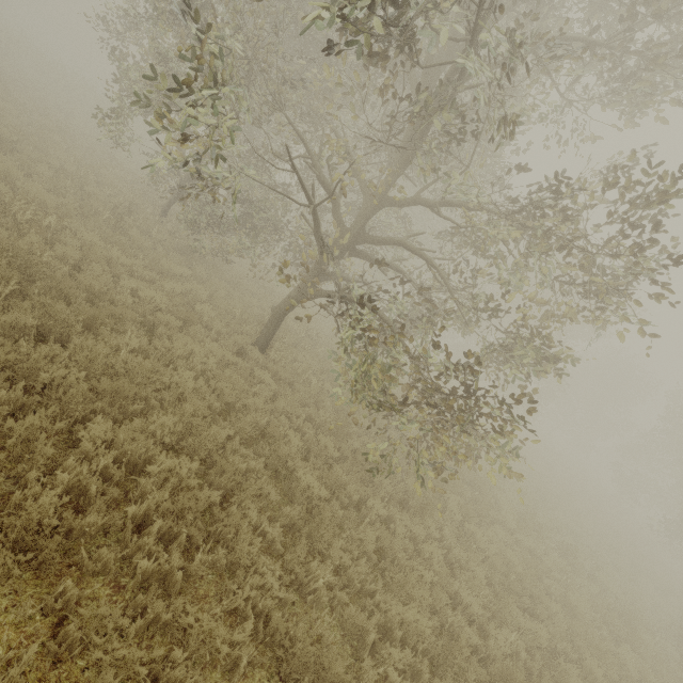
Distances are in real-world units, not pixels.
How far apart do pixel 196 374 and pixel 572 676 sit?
9.08m

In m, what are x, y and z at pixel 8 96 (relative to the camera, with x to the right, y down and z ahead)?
(-14.98, -11.00, 15.34)

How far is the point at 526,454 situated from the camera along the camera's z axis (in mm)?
22297

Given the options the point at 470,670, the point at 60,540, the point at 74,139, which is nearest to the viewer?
the point at 60,540

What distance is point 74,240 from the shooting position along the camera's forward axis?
826cm

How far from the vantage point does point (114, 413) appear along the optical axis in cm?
505

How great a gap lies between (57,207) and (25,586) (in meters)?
9.56

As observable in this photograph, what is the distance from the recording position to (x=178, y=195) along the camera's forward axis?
39.7ft

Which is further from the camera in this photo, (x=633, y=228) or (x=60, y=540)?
(x=633, y=228)

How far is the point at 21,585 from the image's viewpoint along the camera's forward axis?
3043 millimetres

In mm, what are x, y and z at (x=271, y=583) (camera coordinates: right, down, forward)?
(-919, 3180, 4492)

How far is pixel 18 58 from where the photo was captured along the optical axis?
25734 mm

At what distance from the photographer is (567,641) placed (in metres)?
7.12

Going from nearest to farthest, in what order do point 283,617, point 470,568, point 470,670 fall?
1. point 283,617
2. point 470,670
3. point 470,568

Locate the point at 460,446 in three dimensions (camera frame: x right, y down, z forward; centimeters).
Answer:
(221, 195, 634)

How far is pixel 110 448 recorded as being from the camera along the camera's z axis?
4520 mm

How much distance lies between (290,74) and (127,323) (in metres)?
7.63

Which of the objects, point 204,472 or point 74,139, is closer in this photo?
point 204,472

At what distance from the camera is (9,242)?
6.10 m

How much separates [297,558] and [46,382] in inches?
162

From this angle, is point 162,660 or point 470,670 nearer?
point 162,660

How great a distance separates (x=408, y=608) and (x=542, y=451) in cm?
2663

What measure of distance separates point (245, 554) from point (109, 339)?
4.33 m
